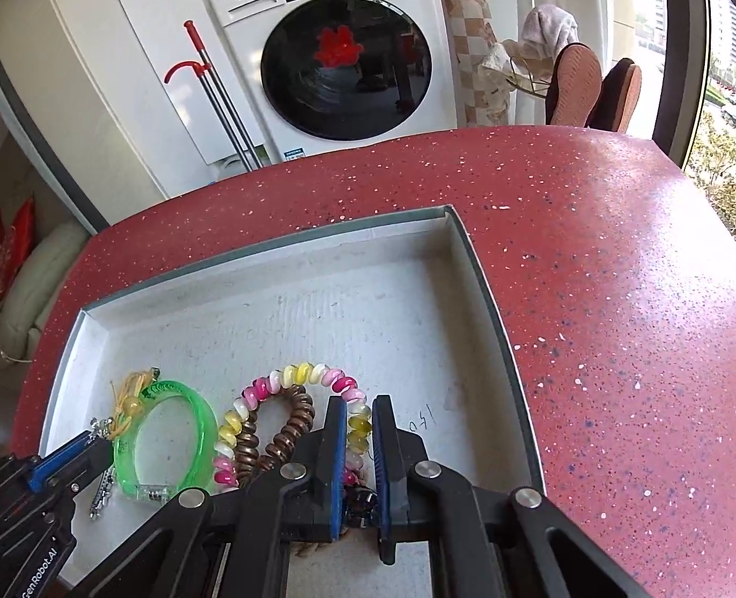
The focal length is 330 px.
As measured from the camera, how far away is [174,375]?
175mm

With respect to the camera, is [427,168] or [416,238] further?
[427,168]

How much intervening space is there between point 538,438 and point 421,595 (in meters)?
0.083

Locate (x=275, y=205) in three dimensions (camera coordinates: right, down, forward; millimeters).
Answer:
(-77, -80, 263)

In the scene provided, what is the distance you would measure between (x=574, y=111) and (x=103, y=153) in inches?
43.71

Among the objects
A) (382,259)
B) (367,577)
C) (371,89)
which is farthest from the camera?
(371,89)

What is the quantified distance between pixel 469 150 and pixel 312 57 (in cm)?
77.8

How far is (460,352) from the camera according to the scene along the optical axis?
0.150m

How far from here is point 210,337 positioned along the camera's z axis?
0.613ft

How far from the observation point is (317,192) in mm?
261

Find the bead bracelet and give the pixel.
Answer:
(300, 373)

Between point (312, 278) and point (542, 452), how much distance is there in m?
0.155

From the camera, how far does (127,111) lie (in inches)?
23.16

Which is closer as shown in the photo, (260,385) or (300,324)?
(260,385)

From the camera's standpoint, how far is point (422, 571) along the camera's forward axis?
95mm

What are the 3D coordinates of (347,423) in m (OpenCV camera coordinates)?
(-0.007, 0.046, 0.115)

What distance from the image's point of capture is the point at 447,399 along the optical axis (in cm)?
13.8

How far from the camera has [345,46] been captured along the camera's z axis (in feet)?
2.361
